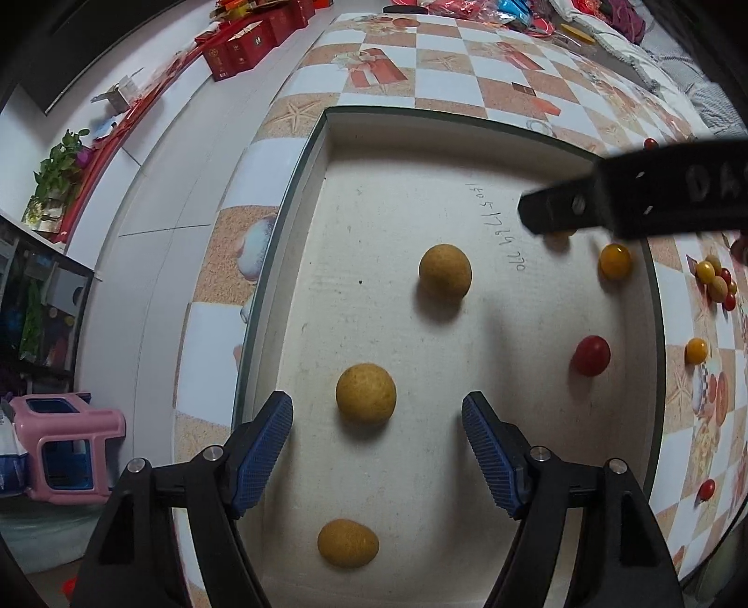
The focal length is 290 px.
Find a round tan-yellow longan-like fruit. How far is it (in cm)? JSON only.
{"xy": [445, 271], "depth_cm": 12.0}
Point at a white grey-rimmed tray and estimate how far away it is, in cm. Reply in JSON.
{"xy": [385, 184], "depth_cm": 16.0}
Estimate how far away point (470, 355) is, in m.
0.133
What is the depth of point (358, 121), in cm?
14.9
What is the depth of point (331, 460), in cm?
12.4
